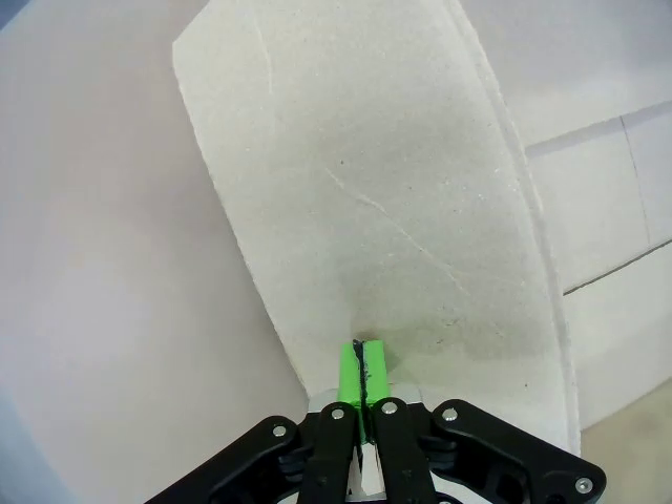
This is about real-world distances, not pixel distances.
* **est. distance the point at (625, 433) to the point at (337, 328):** 24.4cm
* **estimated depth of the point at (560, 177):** 19.7cm
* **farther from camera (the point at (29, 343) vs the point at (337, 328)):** The point at (29, 343)
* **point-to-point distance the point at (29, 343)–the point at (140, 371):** 13.3cm
